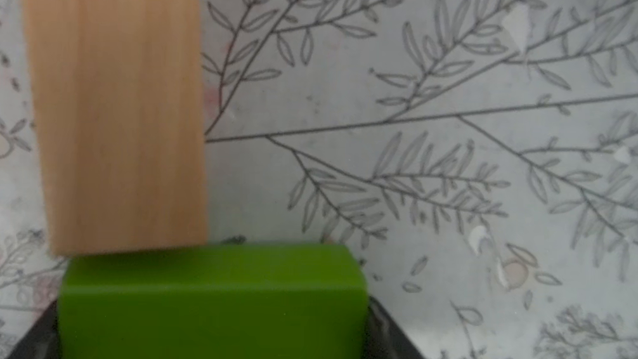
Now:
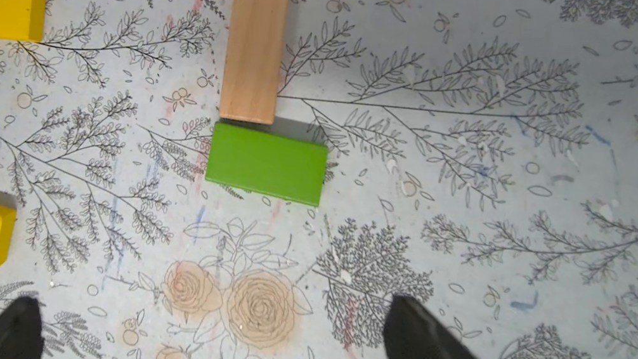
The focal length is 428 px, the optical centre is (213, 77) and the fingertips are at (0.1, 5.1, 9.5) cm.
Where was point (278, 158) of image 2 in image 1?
[237, 335]
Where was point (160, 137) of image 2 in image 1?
out of view
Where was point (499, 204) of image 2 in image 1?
out of view
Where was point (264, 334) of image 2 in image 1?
out of view
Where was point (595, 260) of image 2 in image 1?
out of view
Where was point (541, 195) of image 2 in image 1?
out of view
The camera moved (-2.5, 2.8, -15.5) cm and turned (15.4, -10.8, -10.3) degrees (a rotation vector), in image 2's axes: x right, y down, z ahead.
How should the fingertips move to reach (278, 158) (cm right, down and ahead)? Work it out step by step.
Same point in image 1: (237, 335)
Lens distortion: small
Corrected for the turn = (237, 335) rotated by (-15.4, 10.8, 10.3) degrees = (264, 544)
Parallax in y = 544 - 158 = 386 px
Pixels from centre = 544 - 77 = 467 px
Depth = (focal length · move down - pixels from centre · move ahead) / parallax = (428 · 2.8 - 467 · (-15.5)) / 386 = (1198.4 - (-7238.5)) / 386 = 8436.9 / 386 = 21.9 cm
Right of the camera ≈ 3.3 cm
Down from the camera ≈ 3.9 cm
From the fingertips = (right, down, depth) - fingertips = (3.3, 3.9, 21.9) - (0.1, 5.1, 9.5) = (3.2, -1.2, 12.4) cm
Between the fingers? no
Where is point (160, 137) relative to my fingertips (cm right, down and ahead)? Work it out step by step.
Same point in image 1: out of view, so can't triangulate
Depth ≈ 24.5 cm
Right of the camera ≈ -3.1 cm
Down from the camera ≈ 3.2 cm
From the fingertips = (right, down, depth) - fingertips = (-3.1, 3.2, 24.5) - (0.1, 5.1, 9.5) = (-3.2, -1.9, 15.0) cm
Between the fingers? no
